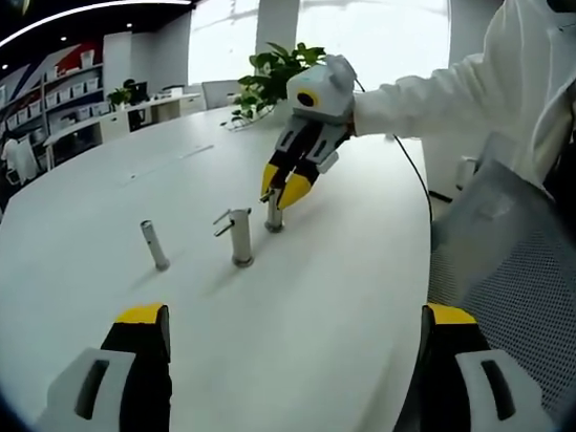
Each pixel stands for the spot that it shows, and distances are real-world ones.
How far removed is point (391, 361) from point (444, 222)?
25.5 cm

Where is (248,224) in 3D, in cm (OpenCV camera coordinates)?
(-4.0, 0.9, 22.2)

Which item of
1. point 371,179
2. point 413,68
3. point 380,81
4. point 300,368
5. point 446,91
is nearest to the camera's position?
point 300,368

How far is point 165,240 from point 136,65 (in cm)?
582.1

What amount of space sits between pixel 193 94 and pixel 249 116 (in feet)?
9.509

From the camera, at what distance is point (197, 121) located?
92.2 cm

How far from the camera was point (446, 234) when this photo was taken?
28.9 centimetres

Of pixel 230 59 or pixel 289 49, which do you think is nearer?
pixel 289 49

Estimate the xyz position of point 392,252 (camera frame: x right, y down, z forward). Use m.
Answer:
(0.142, 0.049, 0.275)

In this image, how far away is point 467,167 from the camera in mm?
1522

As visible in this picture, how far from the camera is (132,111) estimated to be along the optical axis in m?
2.472

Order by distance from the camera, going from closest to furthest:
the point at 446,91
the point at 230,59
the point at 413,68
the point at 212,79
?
the point at 446,91 < the point at 413,68 < the point at 230,59 < the point at 212,79

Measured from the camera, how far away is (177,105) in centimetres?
271.2

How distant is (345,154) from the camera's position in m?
0.588

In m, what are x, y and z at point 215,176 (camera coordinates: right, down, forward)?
(-0.147, -0.079, 0.429)

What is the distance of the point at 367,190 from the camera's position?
41.5 cm

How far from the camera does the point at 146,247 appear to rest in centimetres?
25.2

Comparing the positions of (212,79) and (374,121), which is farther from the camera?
(212,79)

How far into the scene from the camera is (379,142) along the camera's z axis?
0.766 meters

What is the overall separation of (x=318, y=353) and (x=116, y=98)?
3594 millimetres

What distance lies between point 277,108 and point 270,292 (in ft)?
2.570

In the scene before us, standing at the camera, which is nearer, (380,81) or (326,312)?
(326,312)

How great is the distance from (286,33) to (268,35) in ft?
0.965
